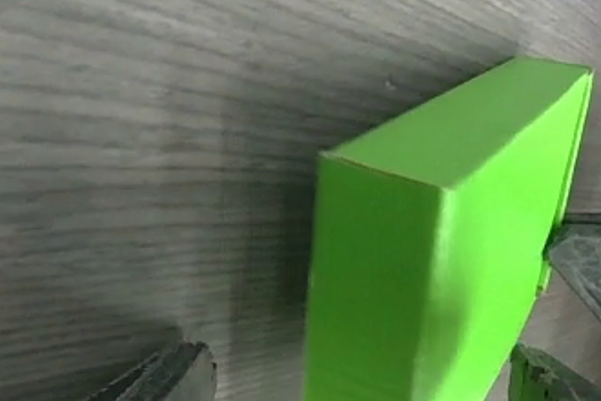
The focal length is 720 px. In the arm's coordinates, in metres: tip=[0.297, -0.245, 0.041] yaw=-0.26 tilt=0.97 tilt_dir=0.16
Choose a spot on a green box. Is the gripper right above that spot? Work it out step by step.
Green box: at (439, 205)
Where the gripper would land: (355, 359)
Error right in the picture: about 0.005 m
Error up in the picture: about 0.037 m
Picture right, in the arm's axes = (cos(yaw), sin(yaw)) = (cos(-0.26), sin(-0.26)) = (0.966, -0.257)
Picture up, in the arm's axes = (-sin(yaw), cos(yaw)) = (0.257, 0.966)
Move = error right * picture right + error up * picture up = 0.005 * (0.966, -0.257) + 0.037 * (0.257, 0.966) = (0.014, 0.034) m
Goal = tip + move = (0.297, -0.245) + (0.014, 0.034) = (0.311, -0.211) m
Length of the move = sqrt(0.014^2 + 0.034^2) = 0.037 m
Lined up (within 0.02 m)? 0.037 >= 0.02, so no
